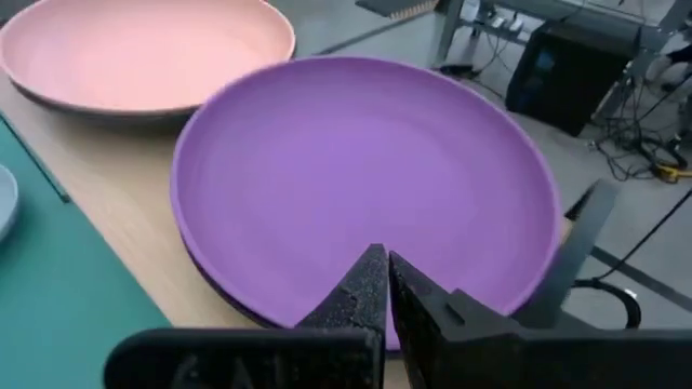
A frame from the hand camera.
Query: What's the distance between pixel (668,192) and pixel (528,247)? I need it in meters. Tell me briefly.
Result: 2.40 metres
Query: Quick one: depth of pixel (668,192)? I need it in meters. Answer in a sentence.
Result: It's 1.90 metres away.
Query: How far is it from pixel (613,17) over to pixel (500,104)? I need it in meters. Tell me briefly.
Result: Estimated: 0.73 metres.
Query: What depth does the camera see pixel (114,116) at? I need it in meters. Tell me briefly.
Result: Estimated at 0.21 metres.
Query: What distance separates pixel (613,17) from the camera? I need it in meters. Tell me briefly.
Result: 1.80 metres or so.
